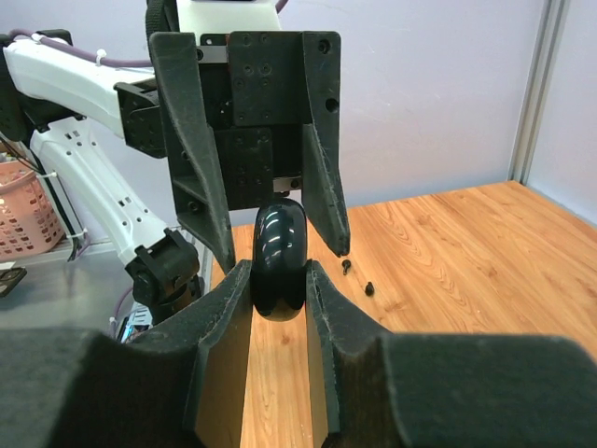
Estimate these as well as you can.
checking depth order, the surface at (54,141) or the surface at (326,189) nearer the camera?

The surface at (326,189)

How far is the surface at (232,427) from me, looking through this camera in cm?

~9.4 centimeters

Please tell me whether the surface at (381,201) or the surface at (312,215) is farther from the camera.

The surface at (381,201)

Estimate depth: the surface at (231,35). I need it in cm.

~18.8 centimeters

If I drew a straight line from the surface at (232,427) to the surface at (326,189), how long would it be in cm?

~11.1 centimeters

What depth does the camera see the surface at (380,59) at in cm?

~70.2 centimeters

In three-dimensional space, how far apart are the surface at (54,141) and the surface at (381,201) in cm?

~65.4 centimeters

